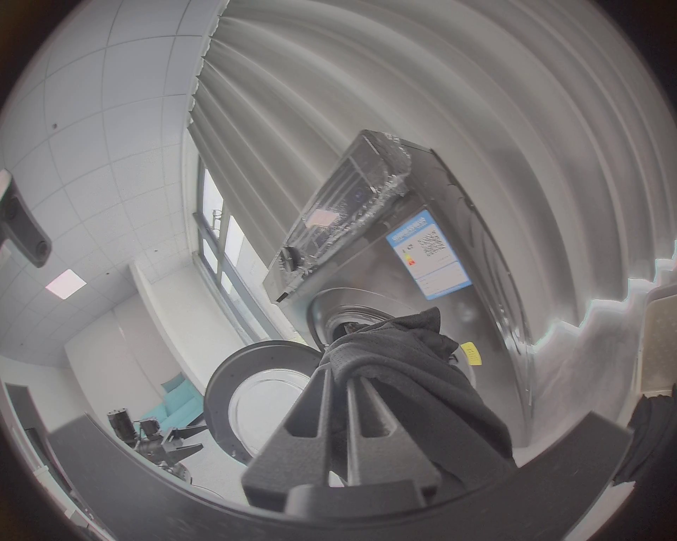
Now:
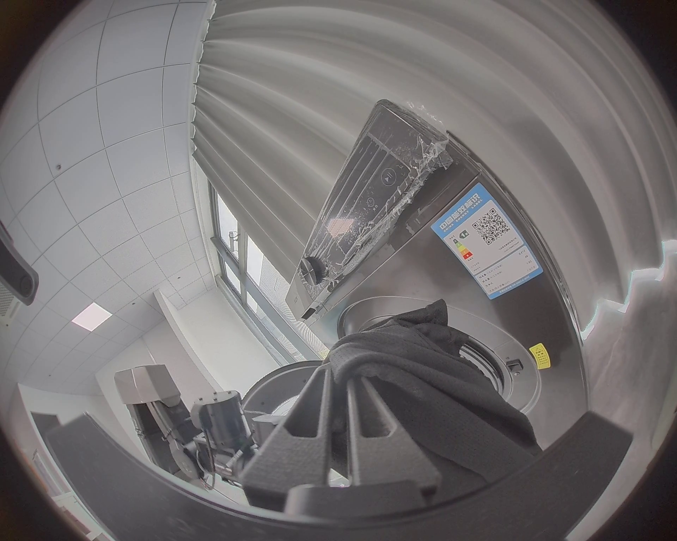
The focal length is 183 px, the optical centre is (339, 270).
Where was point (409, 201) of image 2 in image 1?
[372, 215]
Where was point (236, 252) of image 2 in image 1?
[217, 231]
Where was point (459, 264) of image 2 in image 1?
[405, 269]
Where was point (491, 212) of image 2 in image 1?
[432, 233]
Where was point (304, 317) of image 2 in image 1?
[277, 300]
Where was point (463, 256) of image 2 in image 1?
[409, 263]
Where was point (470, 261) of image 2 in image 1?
[413, 267]
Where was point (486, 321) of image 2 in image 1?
hidden
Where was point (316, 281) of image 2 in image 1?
[292, 269]
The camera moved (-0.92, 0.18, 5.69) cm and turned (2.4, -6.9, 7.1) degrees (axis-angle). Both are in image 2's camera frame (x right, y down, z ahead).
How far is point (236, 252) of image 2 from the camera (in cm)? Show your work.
Same point in image 1: (217, 231)
Lens distortion: too large to triangulate
Estimated depth ≈ 243.3 cm
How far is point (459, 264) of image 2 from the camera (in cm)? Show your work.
Same point in image 1: (405, 269)
Lens distortion: too large to triangulate
Estimated depth ≈ 17.6 cm
